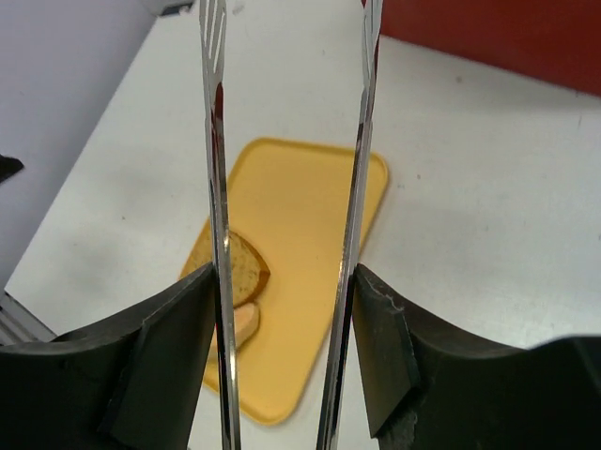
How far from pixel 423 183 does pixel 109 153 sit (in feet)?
1.98

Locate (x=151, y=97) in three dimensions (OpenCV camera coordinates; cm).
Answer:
(-29.1, -25.9, 71.2)

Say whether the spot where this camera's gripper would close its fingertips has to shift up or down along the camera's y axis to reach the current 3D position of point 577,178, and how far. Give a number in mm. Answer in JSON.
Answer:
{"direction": "up", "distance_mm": 62}

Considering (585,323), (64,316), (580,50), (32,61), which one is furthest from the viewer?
(32,61)

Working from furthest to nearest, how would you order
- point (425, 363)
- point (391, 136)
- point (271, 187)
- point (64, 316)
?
point (64, 316) → point (271, 187) → point (391, 136) → point (425, 363)

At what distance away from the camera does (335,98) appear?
48.3cm

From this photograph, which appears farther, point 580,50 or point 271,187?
point 271,187

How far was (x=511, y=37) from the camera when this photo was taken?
0.34 meters

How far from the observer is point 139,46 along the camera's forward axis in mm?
862

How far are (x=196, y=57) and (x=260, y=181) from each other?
1.177 feet

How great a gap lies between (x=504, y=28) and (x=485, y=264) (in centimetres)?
21.7

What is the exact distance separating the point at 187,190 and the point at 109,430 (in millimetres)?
514

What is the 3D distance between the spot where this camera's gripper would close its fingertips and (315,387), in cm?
24.7

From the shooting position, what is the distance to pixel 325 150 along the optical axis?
1.483 ft

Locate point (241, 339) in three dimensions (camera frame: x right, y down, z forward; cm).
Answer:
(-6.3, 11.7, 39.2)

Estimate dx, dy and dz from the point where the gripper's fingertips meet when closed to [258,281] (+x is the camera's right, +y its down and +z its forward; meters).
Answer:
(-0.040, 0.040, 0.255)

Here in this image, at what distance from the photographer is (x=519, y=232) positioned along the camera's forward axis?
1.058 ft

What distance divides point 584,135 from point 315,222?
0.878 ft

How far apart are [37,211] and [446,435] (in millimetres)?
904

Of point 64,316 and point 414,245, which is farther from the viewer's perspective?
point 64,316

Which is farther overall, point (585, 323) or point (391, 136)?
point (391, 136)

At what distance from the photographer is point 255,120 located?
54.2 centimetres

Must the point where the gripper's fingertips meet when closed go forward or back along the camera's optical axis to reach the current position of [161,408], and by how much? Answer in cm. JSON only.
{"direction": "back", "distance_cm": 6.1}

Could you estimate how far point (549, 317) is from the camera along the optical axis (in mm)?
289

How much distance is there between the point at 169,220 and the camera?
0.55 meters

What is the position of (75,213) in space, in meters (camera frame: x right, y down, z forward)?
(-0.423, -0.032, 0.685)

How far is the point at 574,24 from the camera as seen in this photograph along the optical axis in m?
0.28
